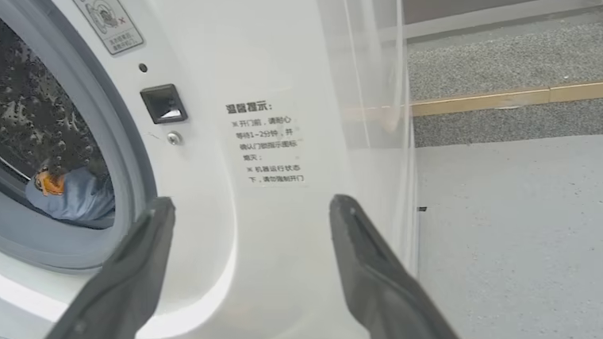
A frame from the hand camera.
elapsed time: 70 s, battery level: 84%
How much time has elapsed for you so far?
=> So far, 70 seconds have elapsed.
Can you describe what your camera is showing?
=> Two dark gripper fingers are in front of a white front-loading machine with Chinese text on it, with blue and orange fabric visible in its round opening and a pale floor and grey step to the right.
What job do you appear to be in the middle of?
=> Handling laundry at a washing machine
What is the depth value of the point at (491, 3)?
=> The point at (491, 3) is at a depth of 94.8 cm.
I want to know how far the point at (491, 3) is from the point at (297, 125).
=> The straight-line distance between the point at (491, 3) and the point at (297, 125) is 96.4 cm.
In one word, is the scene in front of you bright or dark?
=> Bright
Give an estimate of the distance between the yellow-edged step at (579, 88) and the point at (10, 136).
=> The distance of the yellow-edged step at (579, 88) from the point at (10, 136) is about 93.4 cm.
